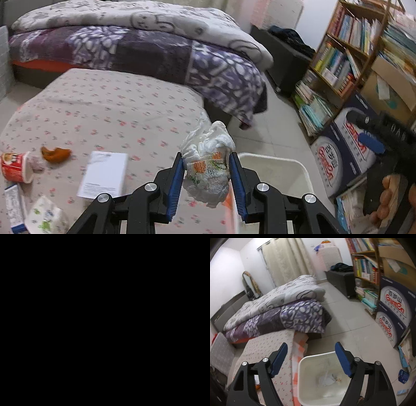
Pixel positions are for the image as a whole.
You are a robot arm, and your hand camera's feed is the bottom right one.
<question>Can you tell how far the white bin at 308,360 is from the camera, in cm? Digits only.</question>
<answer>33</answer>
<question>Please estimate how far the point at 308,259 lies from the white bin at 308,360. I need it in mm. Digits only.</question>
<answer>2461</answer>
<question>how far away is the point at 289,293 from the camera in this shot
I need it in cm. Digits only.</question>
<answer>59</answer>
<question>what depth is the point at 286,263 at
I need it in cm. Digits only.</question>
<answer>181</answer>
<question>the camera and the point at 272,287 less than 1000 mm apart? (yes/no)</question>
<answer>No.</answer>
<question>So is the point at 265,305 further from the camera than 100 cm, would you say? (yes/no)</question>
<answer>No.</answer>
